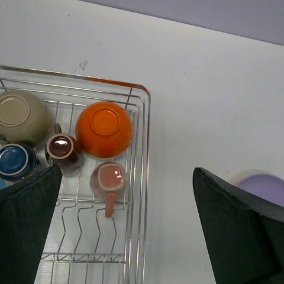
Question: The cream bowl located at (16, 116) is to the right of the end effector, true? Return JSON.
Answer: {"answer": false}

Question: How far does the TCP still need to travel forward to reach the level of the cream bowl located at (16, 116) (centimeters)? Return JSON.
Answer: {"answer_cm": 20.2}

